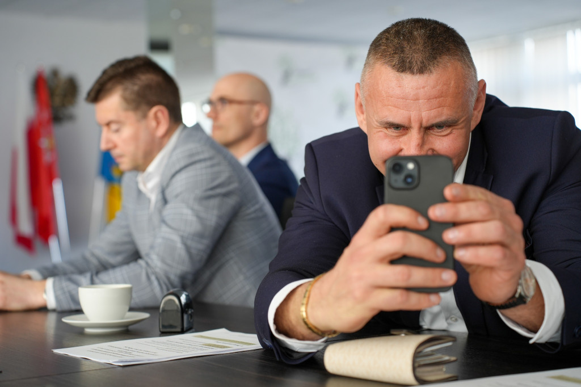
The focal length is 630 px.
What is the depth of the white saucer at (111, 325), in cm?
131.9
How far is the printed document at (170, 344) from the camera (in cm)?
108.2
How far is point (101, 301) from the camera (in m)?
1.350
